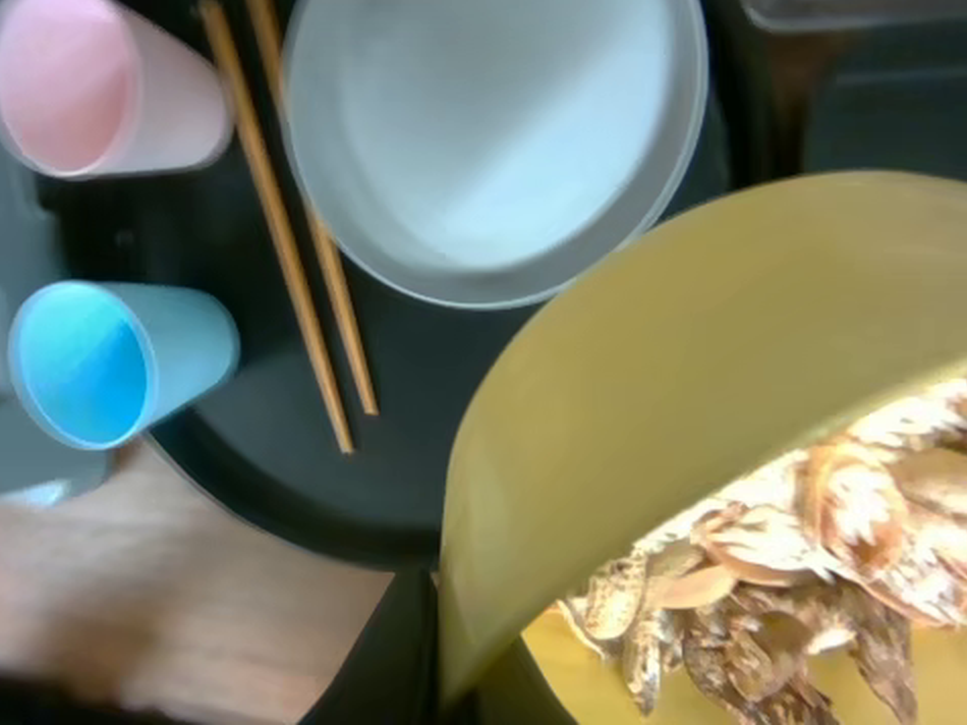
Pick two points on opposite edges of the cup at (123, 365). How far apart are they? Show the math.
True span ≈ 7.2 cm
Endpoints: (120, 442), (127, 283)
Span in pixels = √((127 − 120)² + (442 − 283)²) = 159 px
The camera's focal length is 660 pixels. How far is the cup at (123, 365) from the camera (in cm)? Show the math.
Depth = focal length × true span / span in pixels = 660 × 7.2 / 159 = 29.9 cm
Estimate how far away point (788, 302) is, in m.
0.07
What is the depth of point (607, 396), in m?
0.08
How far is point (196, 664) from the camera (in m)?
0.43
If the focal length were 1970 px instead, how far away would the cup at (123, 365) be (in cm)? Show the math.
Depth = focal length × true span / span in pixels = 1970 × 7.2 / 159 = 89.2 cm
